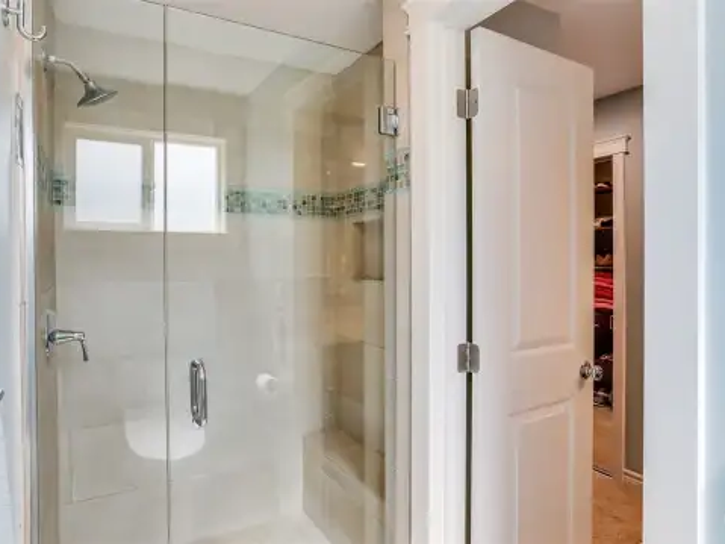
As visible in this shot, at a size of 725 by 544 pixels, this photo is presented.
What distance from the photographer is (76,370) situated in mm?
2049

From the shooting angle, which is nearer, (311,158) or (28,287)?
(28,287)

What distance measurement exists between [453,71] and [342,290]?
113cm

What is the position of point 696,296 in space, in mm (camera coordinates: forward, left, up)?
(799, -530, -39)

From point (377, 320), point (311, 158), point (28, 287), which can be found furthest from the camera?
point (311, 158)

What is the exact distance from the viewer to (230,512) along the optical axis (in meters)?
2.31

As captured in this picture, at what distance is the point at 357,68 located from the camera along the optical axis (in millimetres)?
2124

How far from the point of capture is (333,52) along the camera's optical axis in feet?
7.26

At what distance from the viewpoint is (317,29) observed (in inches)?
85.9

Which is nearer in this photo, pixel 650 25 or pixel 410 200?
pixel 650 25

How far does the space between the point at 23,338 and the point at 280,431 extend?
4.53ft

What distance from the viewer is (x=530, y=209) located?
1681 millimetres

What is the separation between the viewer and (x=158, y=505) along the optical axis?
217 cm

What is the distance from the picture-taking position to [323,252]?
2.49m

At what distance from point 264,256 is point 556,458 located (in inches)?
61.2

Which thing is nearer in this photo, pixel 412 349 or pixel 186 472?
pixel 412 349

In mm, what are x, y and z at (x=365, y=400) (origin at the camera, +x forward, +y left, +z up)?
(2117, -11, -556)

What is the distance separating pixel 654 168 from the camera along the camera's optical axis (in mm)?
865

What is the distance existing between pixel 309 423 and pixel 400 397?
92cm

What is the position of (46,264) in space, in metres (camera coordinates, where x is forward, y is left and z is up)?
(1.74, 1.15, 0.03)

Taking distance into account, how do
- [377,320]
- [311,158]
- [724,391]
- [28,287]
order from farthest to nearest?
[311,158]
[377,320]
[28,287]
[724,391]

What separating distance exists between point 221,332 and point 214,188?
70 cm

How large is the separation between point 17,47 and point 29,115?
0.24 meters
